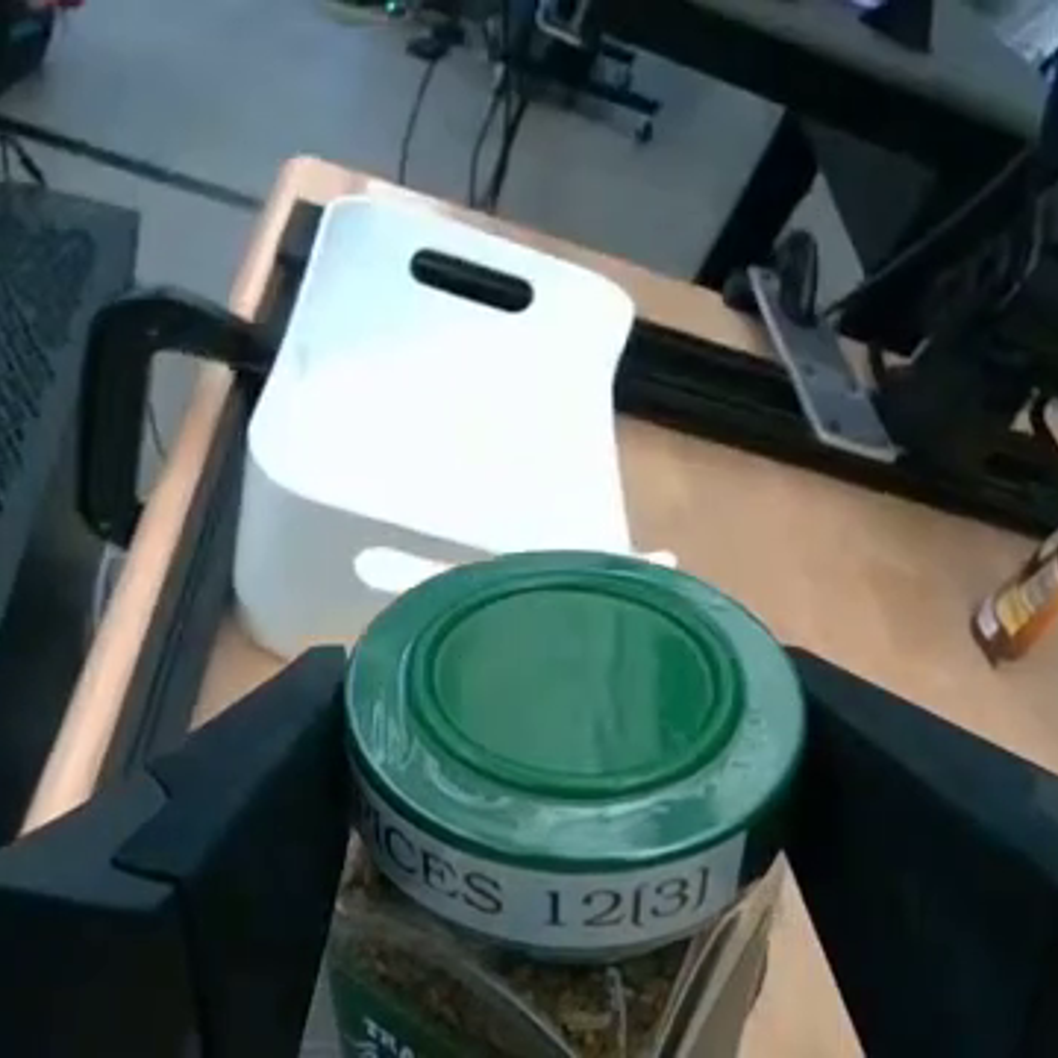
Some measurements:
**Question:** check: width of the green-lidded jar @ (574, 692) < 3.1 inches?
A) No
B) Yes
**Answer:** B

**Question:** From this vantage point, how far off is the green-lidded jar @ (574, 692)?
A) 8.1 inches
B) 3.4 inches
C) 2.2 inches
D) 5.3 inches
**Answer:** B

